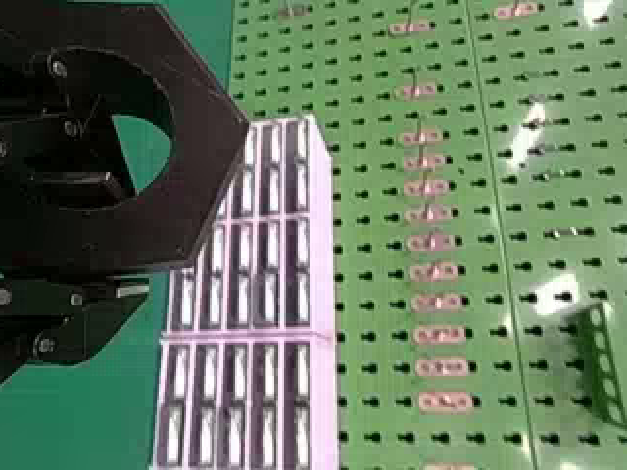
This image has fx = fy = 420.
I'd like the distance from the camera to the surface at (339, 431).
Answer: In this image, the depth of the surface at (339, 431) is roughly 0.646 m.
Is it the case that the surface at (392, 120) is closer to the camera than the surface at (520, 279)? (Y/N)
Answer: N
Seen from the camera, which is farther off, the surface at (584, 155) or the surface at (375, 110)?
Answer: Between the surface at (584, 155) and the surface at (375, 110), the object deeper in the scene is the surface at (375, 110).
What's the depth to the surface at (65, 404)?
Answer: The surface at (65, 404) lies at roughly 0.422 m from the camera.
